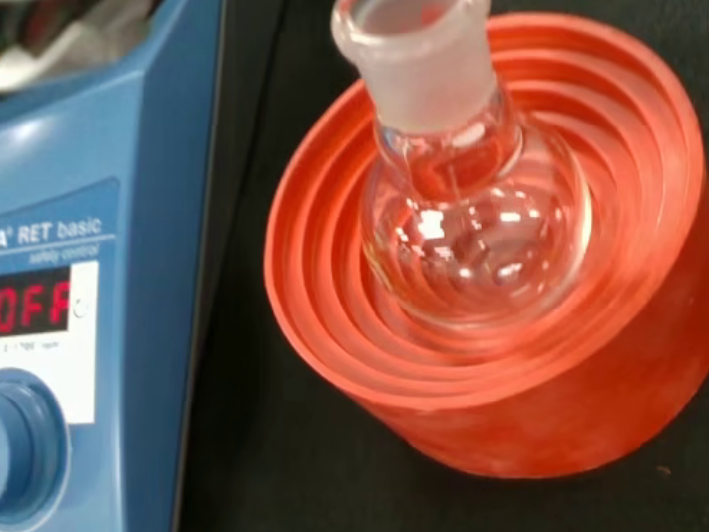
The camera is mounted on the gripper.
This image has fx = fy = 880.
With the surface at (514,246) set to zero depth, the surface at (314,403) sits at 51 mm.
With the surface at (609,525) set to zero depth, the surface at (81,440) sits at 28 mm.
With the surface at (601,114) set to zero depth, the surface at (212,166) sits at 57 mm.
Measured from the camera, the surface at (171,508) is 213 mm away.
